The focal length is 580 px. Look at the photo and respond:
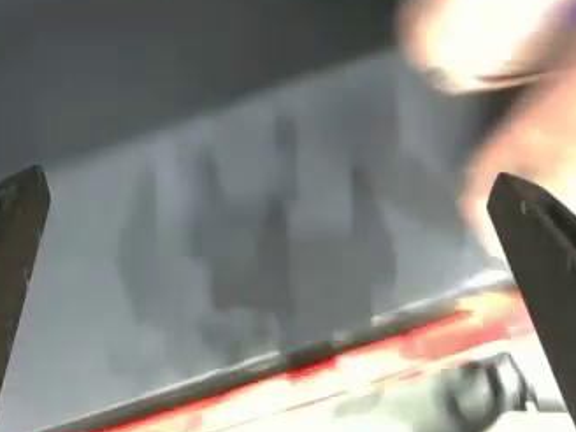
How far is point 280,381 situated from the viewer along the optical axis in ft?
0.927

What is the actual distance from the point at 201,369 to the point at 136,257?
0.068 meters

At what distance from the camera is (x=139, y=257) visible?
0.300 meters

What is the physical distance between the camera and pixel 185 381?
0.283 m

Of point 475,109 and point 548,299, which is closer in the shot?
point 548,299

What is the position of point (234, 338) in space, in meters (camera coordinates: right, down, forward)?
(-0.027, 0.061, 0.287)

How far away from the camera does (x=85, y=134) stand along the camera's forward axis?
31.9cm

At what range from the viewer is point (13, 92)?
1.072 feet

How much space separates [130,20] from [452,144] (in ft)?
0.643

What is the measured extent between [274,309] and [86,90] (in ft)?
0.547

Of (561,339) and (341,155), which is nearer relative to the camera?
(561,339)

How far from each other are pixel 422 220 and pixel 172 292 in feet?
0.433

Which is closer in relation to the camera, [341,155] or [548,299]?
[548,299]

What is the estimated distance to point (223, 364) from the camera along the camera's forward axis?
284 millimetres

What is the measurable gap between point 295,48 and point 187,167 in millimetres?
91

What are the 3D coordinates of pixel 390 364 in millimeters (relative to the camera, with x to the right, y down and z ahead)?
(49, 72, 286)

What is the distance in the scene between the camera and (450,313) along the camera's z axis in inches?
11.29

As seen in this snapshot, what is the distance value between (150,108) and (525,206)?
0.799ft

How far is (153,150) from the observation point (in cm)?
31.5

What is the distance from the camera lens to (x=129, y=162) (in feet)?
1.029

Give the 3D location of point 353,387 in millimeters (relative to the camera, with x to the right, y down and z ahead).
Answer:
(32, 84, 288)
